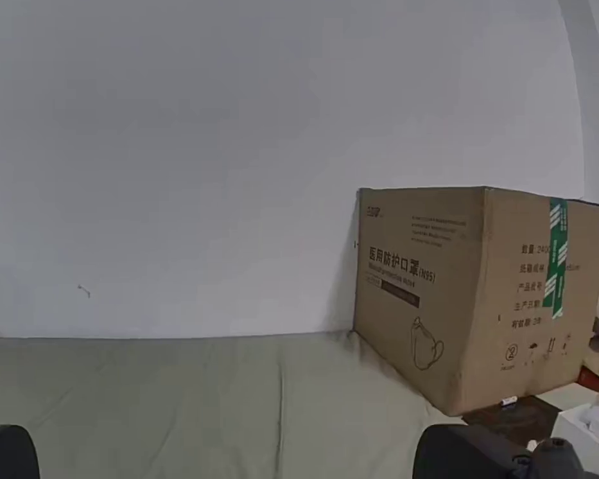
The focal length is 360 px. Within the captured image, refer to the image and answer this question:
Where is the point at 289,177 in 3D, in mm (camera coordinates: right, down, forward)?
(-30, -203, 1194)

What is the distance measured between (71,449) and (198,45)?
1176mm

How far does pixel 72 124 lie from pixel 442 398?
130.4cm

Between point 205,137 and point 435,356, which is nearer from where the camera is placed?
point 435,356

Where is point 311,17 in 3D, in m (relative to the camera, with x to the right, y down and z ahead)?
(0.076, -0.779, 1.147)

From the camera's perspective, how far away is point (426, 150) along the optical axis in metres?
1.314

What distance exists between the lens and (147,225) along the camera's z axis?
107.9 cm

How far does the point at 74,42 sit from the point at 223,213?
30.89 inches

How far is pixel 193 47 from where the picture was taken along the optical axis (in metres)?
1.058

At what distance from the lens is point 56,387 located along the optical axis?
27.43 inches

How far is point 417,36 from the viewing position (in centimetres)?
125.4

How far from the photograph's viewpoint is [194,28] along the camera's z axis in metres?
1.050

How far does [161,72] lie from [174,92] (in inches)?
3.36

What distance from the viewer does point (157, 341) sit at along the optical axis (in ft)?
3.556

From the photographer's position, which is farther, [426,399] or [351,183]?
[351,183]

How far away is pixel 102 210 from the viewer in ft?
3.384

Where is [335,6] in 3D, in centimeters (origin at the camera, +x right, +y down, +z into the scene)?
(16.7, -83.8, 116.2)

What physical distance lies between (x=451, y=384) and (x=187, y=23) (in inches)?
50.49

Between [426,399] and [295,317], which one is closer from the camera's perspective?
[426,399]

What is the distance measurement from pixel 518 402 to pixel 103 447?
944 mm

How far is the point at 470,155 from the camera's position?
4.490 feet
